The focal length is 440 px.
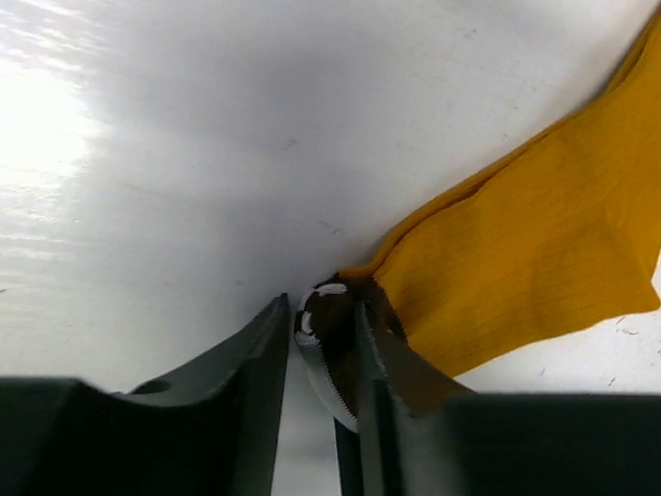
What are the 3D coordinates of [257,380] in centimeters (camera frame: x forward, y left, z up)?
(8.9, 1.5, -2.7)

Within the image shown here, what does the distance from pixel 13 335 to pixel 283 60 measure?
0.113m

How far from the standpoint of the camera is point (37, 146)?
4.28 inches

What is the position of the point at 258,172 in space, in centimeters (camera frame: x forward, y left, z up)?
(12.9, 2.1, 2.2)

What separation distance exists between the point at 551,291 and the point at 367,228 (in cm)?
8.9

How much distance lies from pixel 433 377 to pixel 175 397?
4.6 centimetres

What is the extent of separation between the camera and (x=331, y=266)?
0.152m

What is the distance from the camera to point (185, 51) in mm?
108

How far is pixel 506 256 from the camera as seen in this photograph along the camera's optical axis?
16.9cm

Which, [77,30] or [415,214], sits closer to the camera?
[77,30]

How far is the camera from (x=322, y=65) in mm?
119

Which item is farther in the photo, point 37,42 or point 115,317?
point 115,317

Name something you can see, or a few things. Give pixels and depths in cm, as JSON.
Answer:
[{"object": "yellow sock", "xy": [530, 254], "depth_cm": 17.4}]

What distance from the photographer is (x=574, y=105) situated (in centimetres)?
15.0

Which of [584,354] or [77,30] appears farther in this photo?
[584,354]

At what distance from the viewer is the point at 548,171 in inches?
6.14

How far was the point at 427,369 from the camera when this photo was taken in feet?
0.284
